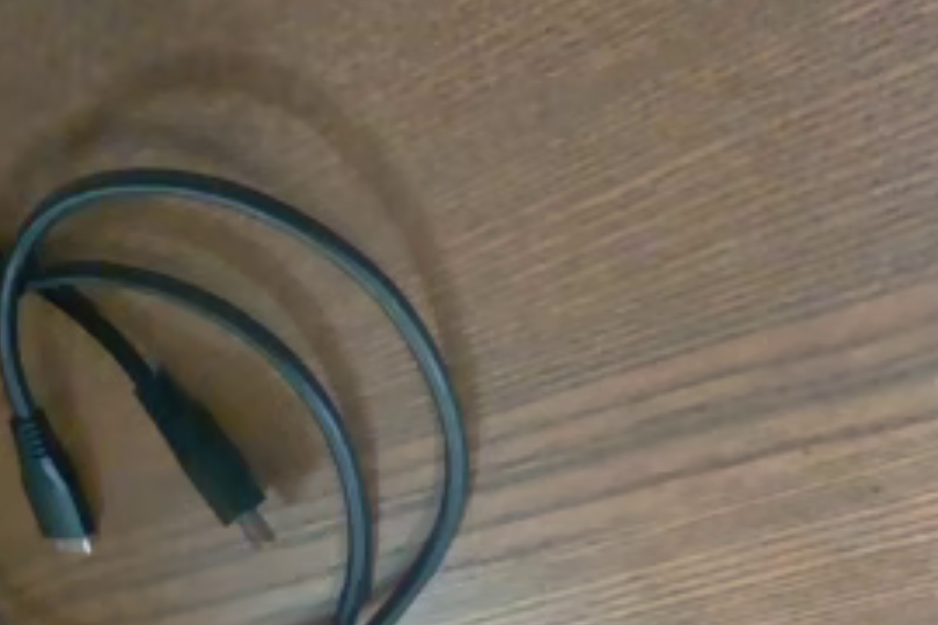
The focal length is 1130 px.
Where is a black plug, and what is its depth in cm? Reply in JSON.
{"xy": [206, 453], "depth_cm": 28.6}
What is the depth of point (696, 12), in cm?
21.4
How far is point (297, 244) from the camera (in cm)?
26.4
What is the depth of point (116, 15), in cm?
25.3
